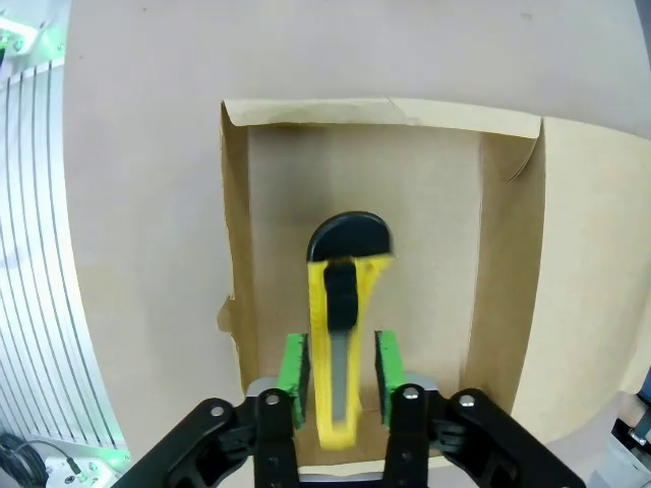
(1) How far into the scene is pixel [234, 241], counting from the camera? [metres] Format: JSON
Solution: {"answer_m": 0.217}
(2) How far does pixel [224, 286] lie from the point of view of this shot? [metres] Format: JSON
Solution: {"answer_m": 0.279}
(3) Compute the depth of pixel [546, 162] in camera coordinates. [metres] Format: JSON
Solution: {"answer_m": 0.186}
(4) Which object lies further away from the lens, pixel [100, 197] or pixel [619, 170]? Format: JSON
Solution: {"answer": "pixel [100, 197]"}
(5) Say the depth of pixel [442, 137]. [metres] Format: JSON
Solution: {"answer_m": 0.264}
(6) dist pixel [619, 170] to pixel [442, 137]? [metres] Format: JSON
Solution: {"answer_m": 0.137}
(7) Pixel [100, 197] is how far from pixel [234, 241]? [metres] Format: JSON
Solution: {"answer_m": 0.142}
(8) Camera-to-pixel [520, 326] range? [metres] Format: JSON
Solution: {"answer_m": 0.222}
